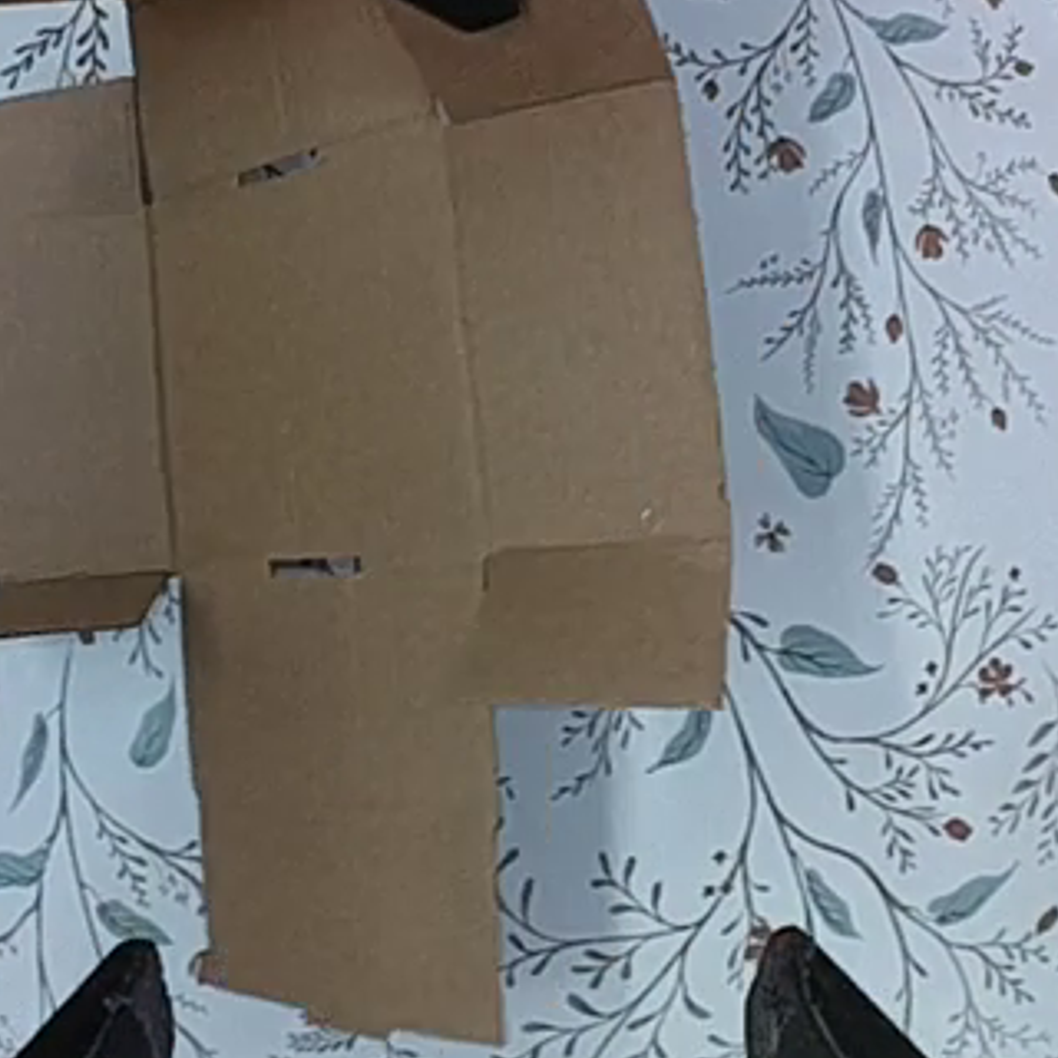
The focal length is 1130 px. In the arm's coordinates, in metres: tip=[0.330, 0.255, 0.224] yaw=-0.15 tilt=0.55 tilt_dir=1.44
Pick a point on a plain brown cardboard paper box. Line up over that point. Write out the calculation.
Plain brown cardboard paper box: pixel (368, 385)
Where the gripper would land: (461, 729)
Offset right in the image ≈ -0.021 m
Offset up in the image ≈ 0.080 m
Image right, in the arm's axes = (cos(yaw), sin(yaw)) = (cos(-0.15), sin(-0.15)) = (0.989, -0.149)
Image up, in the arm's axes = (-sin(yaw), cos(yaw)) = (0.149, 0.989)
Move = offset right × image right + offset up × image up = -0.021 × (0.989, -0.149) + 0.080 × (0.149, 0.989) = (-0.009, 0.082) m
Goal = tip + move = (0.330, 0.255) + (-0.009, 0.082) = (0.321, 0.337) m
Distance to move = √((-0.009)² + 0.082²) = 0.082 m
Lined up to begin with (within 0.02 m)? 0.082 ≥ 0.02, so no
